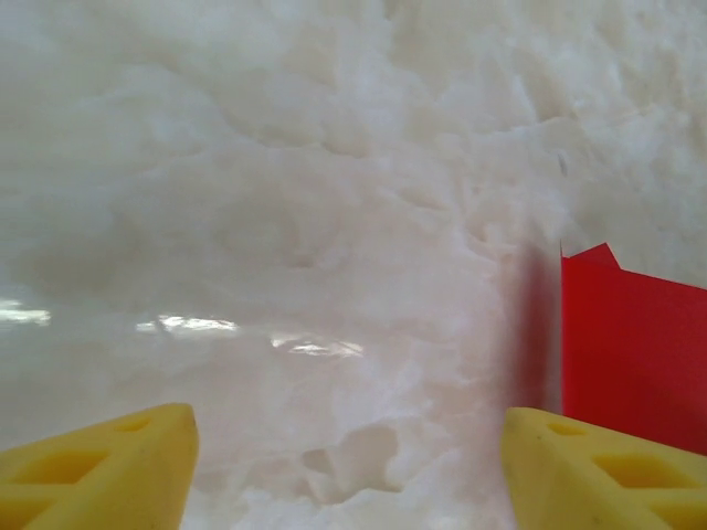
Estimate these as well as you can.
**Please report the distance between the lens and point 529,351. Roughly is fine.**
Around 21cm.

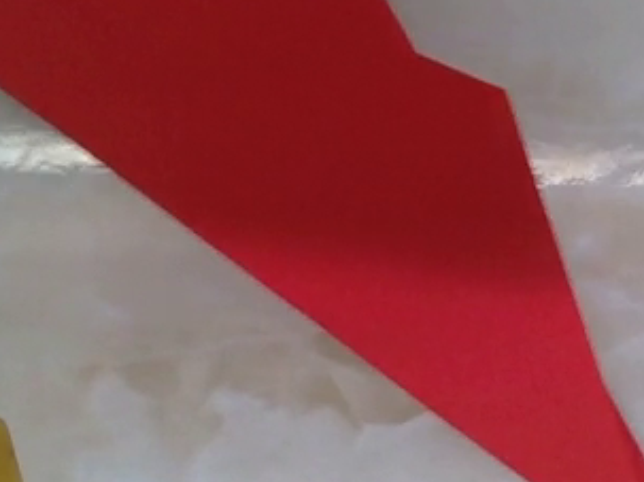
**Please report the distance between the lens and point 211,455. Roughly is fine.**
Around 17cm.

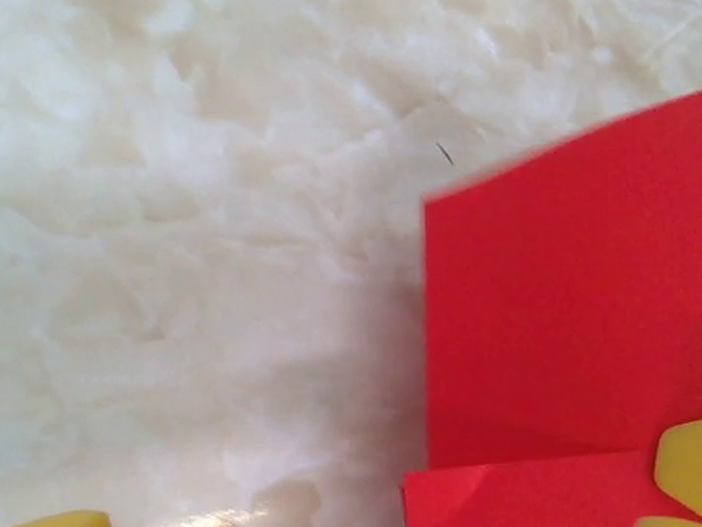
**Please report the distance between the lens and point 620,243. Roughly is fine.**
Around 17cm.

